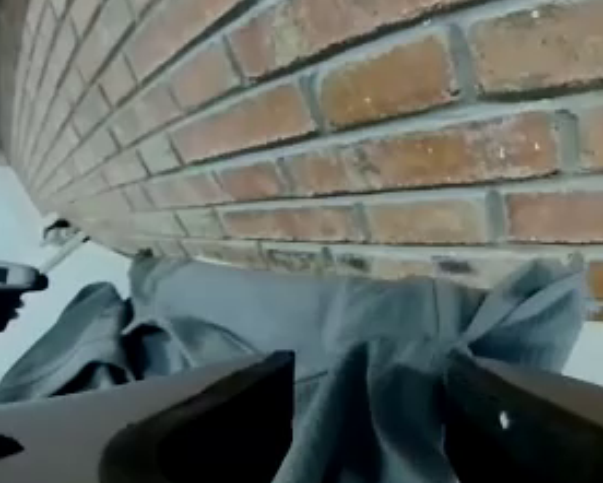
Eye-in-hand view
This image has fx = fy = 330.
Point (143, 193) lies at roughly 58.3 cm from the camera.
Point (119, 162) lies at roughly 57.2 cm from the camera.
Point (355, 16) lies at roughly 18.1 cm from the camera.
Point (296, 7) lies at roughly 20.0 cm from the camera.
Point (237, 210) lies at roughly 42.3 cm from the camera.
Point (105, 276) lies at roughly 66.1 cm from the camera.
